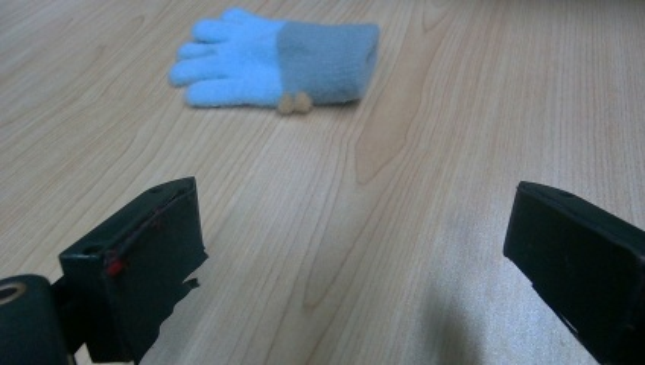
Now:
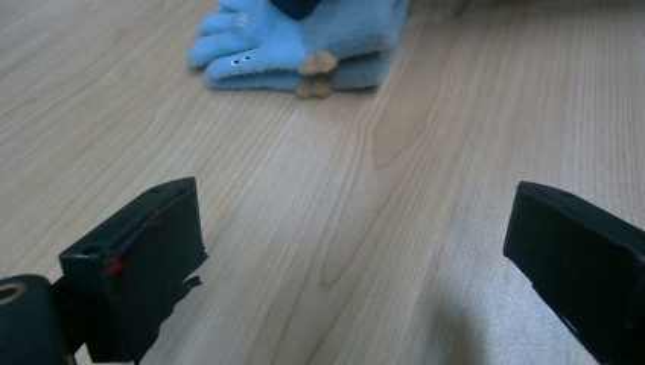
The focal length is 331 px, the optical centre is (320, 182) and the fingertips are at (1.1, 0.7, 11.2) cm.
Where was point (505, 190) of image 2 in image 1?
[487, 204]
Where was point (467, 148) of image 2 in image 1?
[449, 161]
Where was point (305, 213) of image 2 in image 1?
[287, 233]
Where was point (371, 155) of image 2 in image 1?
[353, 172]
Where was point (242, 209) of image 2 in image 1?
[227, 226]
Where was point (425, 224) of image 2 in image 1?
[406, 242]
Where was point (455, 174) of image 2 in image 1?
[437, 188]
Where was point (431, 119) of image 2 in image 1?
[412, 132]
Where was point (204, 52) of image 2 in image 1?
[184, 75]
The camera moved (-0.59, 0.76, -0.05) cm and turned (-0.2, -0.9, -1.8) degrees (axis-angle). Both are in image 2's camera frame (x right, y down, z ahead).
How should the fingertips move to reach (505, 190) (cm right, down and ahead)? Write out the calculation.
Match in image 1: (487, 204)
Lens distortion: small
Corrected for the turn = (487, 204) rotated by (0.2, 0.9, 1.8) degrees = (493, 208)
Disparity in y = 208 - 190 = 18 px
Pixels from centre = 208 - 182 = 26 px
Depth = (focal length * move down - pixels from centre * move ahead) / disparity = (331 * 0.76 - 26 * (-0.05)) / 18 = (251.56 - (-1.3)) / 18 = 252.86 / 18 = 14.0 cm
Right of the camera = (x - centre x) * depth / focal length = (505 - 320) * 14.0 / 331 = 7.8 cm
Down from the camera = (y - centre y) * depth / focal length = (190 - 182) * 14.0 / 331 = 0.3 cm
From the fingertips = (right, down, depth) - fingertips = (7.8, 0.3, 14.0) - (1.1, 0.7, 11.2) = (6.7, -0.4, 2.8) cm
Between the fingers? no
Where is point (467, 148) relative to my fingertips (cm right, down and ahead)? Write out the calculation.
Match in image 1: (449, 161)
Lens distortion: small
Corrected for the turn = (449, 161) rotated by (0.2, 0.9, 1.8) degrees = (456, 164)
Disparity in y = 164 - 148 = 16 px
Pixels from centre = 164 - 182 = -18 px
Depth = (focal length * move down - pixels from centre * move ahead) / disparity = (331 * 0.76 - (-18) * (-0.05)) / 16 = (251.56 - 0.9) / 16 = 250.66 / 16 = 15.7 cm
Right of the camera = (x - centre x) * depth / focal length = (467 - 320) * 15.7 / 331 = 7.0 cm
Down from the camera = (y - centre y) * depth / focal length = (148 - 182) * 15.7 / 331 = -1.6 cm
From the fingertips = (right, down, depth) - fingertips = (7.0, -1.6, 15.7) - (1.1, 0.7, 11.2) = (5.9, -2.3, 4.5) cm
Between the fingers? no
